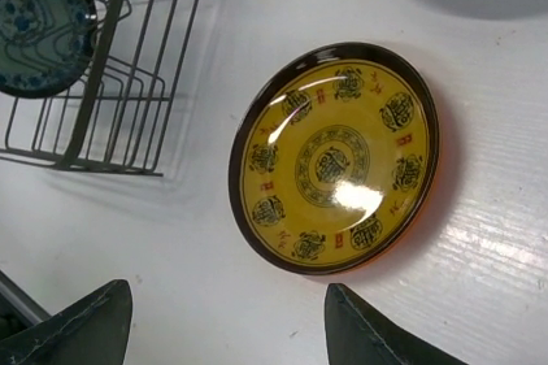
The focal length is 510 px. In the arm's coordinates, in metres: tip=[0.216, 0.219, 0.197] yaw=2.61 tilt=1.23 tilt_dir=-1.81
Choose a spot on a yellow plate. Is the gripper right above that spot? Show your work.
Yellow plate: at (333, 166)
Spot straight below the gripper: (439, 326)
Offset right in the picture ~ -0.054 m
Offset up in the picture ~ 0.103 m
Picture right, in the arm's axes = (cos(yaw), sin(yaw)) = (cos(2.61), sin(2.61)) = (-0.862, 0.507)
Picture up, in the arm's axes = (-sin(yaw), cos(yaw)) = (-0.507, -0.862)
Move = offset right * picture right + offset up * picture up = -0.054 * (-0.862, 0.507) + 0.103 * (-0.507, -0.862) = (-0.006, -0.116) m
Target = tip + move = (0.216, 0.219) + (-0.006, -0.116) = (0.210, 0.103) m
Length of the move = sqrt((-0.006)**2 + (-0.116)**2) = 0.116 m
Lined up (within 0.02 m)? 0.116 >= 0.02, so no
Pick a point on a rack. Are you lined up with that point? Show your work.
Rack: at (125, 101)
Spot straight below the gripper: (439, 326)
Offset right in the picture ~ -0.271 m
Offset up in the picture ~ 0.220 m
Picture right, in the arm's axes = (cos(yaw), sin(yaw)) = (cos(2.61), sin(2.61)) = (-0.862, 0.507)
Picture up, in the arm's axes = (-sin(yaw), cos(yaw)) = (-0.507, -0.862)
Move = offset right * picture right + offset up * picture up = -0.271 * (-0.862, 0.507) + 0.220 * (-0.507, -0.862) = (0.122, -0.327) m
Target = tip + move = (0.216, 0.219) + (0.122, -0.327) = (0.338, -0.108) m
Length of the move = sqrt(0.122**2 + (-0.327)**2) = 0.349 m
Lined up (within 0.02 m)? 0.349 >= 0.02, so no
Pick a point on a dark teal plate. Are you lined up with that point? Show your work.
Dark teal plate: at (24, 40)
Spot straight below the gripper: (439, 326)
Offset right in the picture ~ -0.296 m
Offset up in the picture ~ 0.248 m
Picture right, in the arm's axes = (cos(yaw), sin(yaw)) = (cos(2.61), sin(2.61)) = (-0.862, 0.507)
Picture up, in the arm's axes = (-sin(yaw), cos(yaw)) = (-0.507, -0.862)
Move = offset right * picture right + offset up * picture up = -0.296 * (-0.862, 0.507) + 0.248 * (-0.507, -0.862) = (0.129, -0.364) m
Target = tip + move = (0.216, 0.219) + (0.129, -0.364) = (0.345, -0.145) m
Length of the move = sqrt(0.129**2 + (-0.364)**2) = 0.386 m
Lined up (within 0.02 m)? 0.386 >= 0.02, so no
